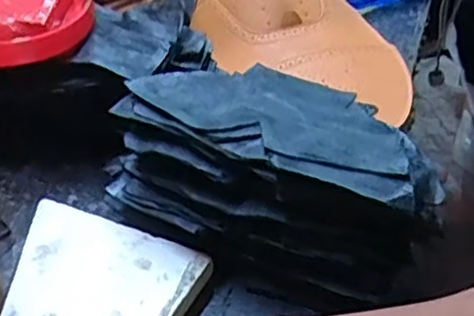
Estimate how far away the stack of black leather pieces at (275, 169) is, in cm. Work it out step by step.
Edge pixels: (126, 87), (439, 223)
Real size ~ 22.9 cm
Size in pixels = sqrt((439 - 126)**2 + (223 - 87)**2) = 341 px
Focal length ~ 670 px
Distance from the camera = focal length * real size / size in pixels = 670 * 22.9 / 341 = 45.0 cm
